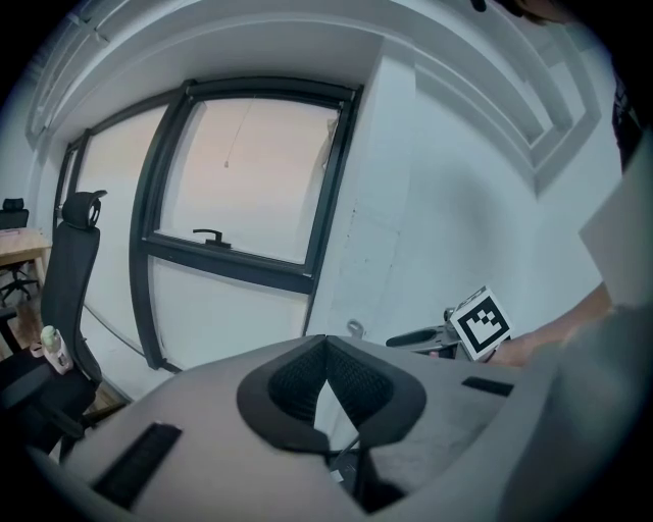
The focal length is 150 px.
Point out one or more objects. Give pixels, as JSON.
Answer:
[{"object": "dark-framed window", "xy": [250, 183]}]

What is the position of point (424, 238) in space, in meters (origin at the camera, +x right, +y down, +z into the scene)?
(0.245, -0.056, 0.342)

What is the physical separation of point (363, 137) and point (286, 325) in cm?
73.4

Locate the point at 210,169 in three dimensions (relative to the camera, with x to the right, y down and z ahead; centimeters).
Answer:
(-51.1, -40.5, 53.3)

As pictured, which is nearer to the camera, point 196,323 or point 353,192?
point 353,192

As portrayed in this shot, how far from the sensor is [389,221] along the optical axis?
28.4 centimetres

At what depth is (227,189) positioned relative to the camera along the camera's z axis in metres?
0.557

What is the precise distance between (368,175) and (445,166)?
270 millimetres

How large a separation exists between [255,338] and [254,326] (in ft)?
0.225

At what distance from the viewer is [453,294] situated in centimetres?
37.6

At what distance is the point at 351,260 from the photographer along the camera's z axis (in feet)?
0.938

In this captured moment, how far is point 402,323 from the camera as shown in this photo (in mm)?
369

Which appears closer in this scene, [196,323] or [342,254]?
[342,254]

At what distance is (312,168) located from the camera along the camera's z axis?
583 mm

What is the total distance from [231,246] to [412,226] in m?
0.661

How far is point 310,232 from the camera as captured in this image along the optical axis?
618 millimetres

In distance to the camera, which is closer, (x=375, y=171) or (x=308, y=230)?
(x=375, y=171)

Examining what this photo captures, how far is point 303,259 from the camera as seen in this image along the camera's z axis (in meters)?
0.629
